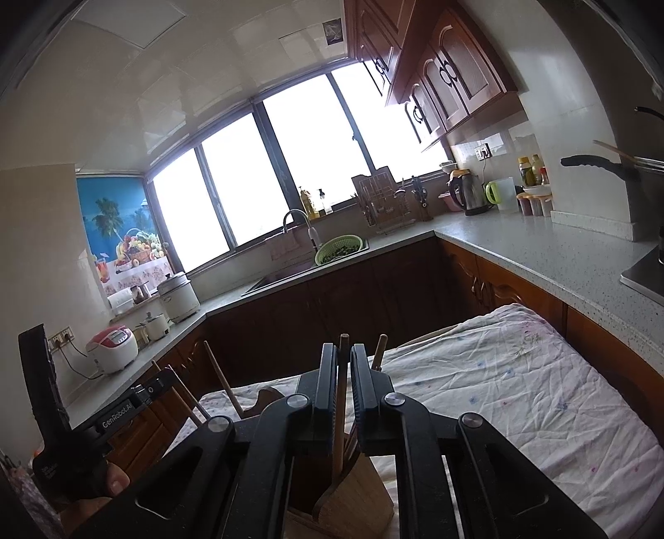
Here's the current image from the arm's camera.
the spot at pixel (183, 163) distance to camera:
6 feet.
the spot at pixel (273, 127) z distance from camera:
6 feet.
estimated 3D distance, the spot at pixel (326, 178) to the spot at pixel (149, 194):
6 feet.
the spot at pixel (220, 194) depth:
7 feet.
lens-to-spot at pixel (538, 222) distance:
2 feet.
